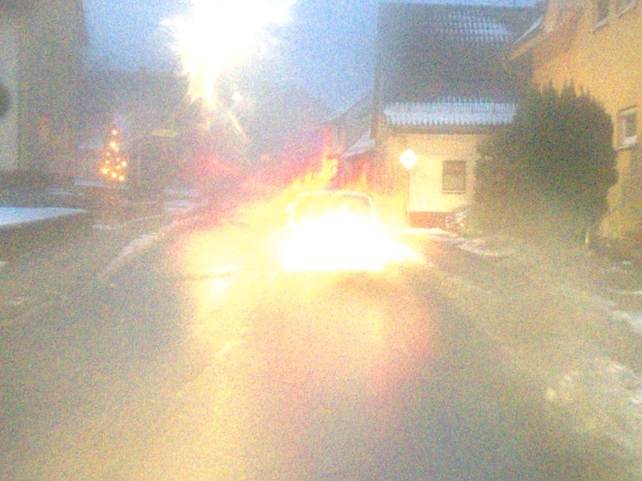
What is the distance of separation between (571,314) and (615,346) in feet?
7.07

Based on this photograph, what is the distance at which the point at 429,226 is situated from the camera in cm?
3730

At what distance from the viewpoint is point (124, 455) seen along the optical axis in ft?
23.3

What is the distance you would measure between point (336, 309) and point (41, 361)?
6.89m

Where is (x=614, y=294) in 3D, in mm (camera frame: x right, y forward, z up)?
(3666, 15133, -639)

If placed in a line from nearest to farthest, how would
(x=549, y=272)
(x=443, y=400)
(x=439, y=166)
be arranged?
(x=443, y=400) < (x=549, y=272) < (x=439, y=166)

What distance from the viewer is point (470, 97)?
38.1 metres

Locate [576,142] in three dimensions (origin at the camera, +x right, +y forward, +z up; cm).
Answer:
(409, 1930, 149)

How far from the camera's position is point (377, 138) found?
1467 inches

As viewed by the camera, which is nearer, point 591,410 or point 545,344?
point 591,410

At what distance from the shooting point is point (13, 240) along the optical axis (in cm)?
2240

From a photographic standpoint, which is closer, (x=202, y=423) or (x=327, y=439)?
(x=327, y=439)

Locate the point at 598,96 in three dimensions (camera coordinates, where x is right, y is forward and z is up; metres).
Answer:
(4.56, 19.81, 2.26)

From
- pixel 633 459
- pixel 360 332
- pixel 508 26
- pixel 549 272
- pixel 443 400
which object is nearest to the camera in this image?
pixel 633 459

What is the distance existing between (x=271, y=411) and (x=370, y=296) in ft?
28.4

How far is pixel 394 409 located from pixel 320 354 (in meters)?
8.56

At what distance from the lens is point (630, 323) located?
13.7 meters

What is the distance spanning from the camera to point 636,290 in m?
14.7

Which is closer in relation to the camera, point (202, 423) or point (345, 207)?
point (202, 423)

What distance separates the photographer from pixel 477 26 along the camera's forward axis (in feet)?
134

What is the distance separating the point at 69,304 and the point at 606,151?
8.88 m

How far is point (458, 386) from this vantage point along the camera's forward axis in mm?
9317

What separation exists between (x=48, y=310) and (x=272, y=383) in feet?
20.9
